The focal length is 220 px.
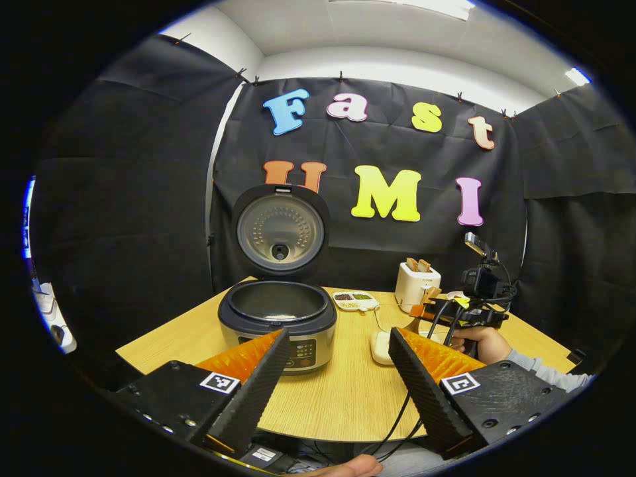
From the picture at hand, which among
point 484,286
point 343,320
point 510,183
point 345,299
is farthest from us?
point 510,183

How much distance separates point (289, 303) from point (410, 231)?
770 mm

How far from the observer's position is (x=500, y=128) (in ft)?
2.753

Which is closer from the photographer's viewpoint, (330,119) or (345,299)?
(345,299)

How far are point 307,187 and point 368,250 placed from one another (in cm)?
47.0

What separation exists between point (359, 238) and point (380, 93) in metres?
1.012

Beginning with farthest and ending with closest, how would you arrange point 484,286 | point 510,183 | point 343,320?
point 510,183, point 343,320, point 484,286

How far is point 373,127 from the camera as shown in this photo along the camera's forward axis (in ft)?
3.240

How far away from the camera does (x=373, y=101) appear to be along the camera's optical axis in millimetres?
968

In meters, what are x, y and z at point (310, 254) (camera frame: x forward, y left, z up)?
(0.509, 0.019, -0.044)

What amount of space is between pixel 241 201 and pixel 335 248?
2.192ft

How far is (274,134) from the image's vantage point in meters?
1.033

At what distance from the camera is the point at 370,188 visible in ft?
3.345

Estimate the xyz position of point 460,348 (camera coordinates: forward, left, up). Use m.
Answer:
(0.217, -0.199, -0.184)

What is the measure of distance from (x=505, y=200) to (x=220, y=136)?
5.742 ft

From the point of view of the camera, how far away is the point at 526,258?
2.662ft

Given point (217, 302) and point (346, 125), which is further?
point (346, 125)

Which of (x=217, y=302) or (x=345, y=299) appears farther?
(x=345, y=299)

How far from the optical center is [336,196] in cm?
103.4

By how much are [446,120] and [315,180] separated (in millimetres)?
932

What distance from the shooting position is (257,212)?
453 mm

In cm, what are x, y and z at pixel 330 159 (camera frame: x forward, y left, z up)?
(102.8, -5.6, 46.6)

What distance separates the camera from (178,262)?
89.6 centimetres
